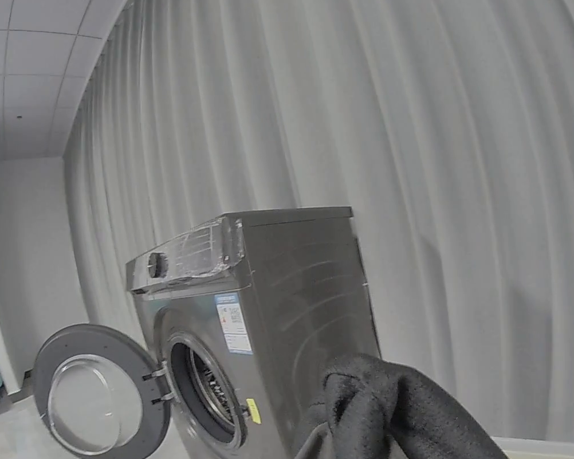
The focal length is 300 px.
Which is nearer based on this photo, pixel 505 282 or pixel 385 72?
pixel 505 282

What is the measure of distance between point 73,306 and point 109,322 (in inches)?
62.43

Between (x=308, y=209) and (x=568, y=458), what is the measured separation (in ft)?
2.348

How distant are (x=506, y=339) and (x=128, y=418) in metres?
1.080

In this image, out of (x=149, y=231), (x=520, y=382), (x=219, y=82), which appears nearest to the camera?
(x=520, y=382)

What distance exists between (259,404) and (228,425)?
367mm

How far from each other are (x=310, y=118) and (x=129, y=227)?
158.5 centimetres

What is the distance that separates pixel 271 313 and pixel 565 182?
64.8 cm

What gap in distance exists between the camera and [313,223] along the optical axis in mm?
670

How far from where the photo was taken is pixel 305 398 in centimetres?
52.9

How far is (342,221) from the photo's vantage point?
0.760 meters

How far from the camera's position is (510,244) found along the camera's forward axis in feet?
1.801

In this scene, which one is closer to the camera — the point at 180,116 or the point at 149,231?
the point at 180,116

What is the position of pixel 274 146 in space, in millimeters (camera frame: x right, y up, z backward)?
(-50, 311, -1117)

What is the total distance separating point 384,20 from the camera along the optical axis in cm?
67.6

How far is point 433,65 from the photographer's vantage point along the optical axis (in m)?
0.631

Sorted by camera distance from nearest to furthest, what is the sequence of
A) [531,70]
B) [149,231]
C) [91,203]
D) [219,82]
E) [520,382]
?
[531,70]
[520,382]
[219,82]
[149,231]
[91,203]

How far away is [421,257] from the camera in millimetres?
728

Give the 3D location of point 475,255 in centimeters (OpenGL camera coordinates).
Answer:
(44.1, -5.4, -60.8)

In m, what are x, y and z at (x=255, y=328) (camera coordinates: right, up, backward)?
(-0.058, -0.169, -0.497)

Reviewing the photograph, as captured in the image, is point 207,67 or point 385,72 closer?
point 385,72

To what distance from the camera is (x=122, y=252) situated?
2.169 m

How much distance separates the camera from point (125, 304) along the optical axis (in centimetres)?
229.9
